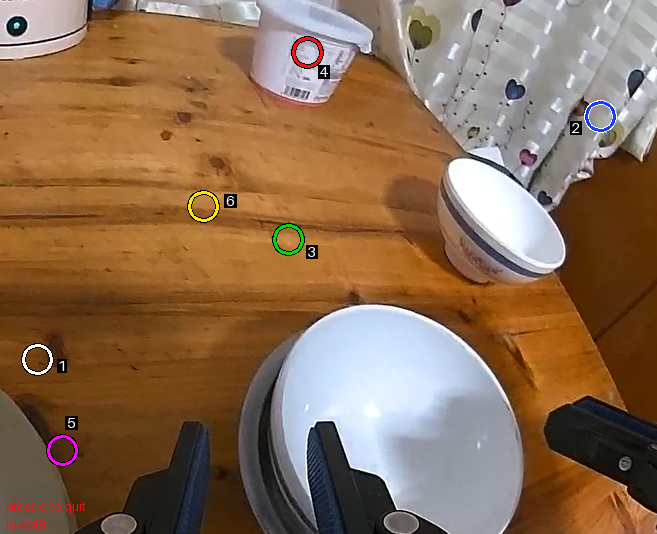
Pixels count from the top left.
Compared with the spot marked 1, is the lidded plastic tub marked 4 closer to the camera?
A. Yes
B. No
B
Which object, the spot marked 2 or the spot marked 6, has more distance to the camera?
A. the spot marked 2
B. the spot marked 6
A
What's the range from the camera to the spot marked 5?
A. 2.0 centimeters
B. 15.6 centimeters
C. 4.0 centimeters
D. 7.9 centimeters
B
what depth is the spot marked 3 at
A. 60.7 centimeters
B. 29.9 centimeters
B
